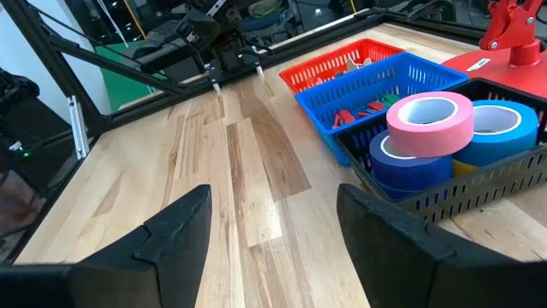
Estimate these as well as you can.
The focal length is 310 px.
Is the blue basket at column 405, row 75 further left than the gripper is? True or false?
False

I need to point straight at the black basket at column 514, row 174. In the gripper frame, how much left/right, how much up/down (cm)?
Right 17.8 cm and down 4.3 cm

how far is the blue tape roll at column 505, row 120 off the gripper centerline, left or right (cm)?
Right 19.4 cm

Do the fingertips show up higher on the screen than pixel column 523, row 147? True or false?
False

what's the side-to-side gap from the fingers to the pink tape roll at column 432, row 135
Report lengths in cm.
Right 12.2 cm

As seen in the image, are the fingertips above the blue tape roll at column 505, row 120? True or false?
False

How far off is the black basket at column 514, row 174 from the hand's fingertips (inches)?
8.2 in

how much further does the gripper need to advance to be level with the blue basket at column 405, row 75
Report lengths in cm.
30.2 cm

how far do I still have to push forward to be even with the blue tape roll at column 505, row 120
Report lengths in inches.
5.5 in

